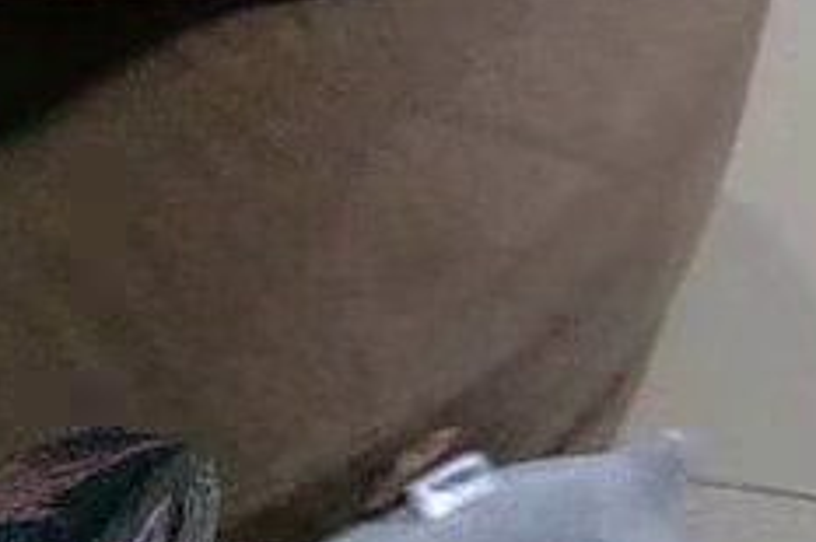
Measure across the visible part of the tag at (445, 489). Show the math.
Physical size ≈ 3.2 cm
Edge pixels: (412, 510), (487, 465)
Size in the image = √((487 − 412)² + (510 − 465)²) = 87 px
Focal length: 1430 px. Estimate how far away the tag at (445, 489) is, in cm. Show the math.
Distance from the camera = focal length × physical size / size in the image = 1430 × 3.2 / 87 = 52.6 cm
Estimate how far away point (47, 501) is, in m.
0.080
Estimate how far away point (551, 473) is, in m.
0.536
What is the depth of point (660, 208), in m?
0.628
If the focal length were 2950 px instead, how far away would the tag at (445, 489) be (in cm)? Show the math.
Distance from the camera = focal length × physical size / size in the image = 2950 × 3.2 / 87 = 108.5 cm
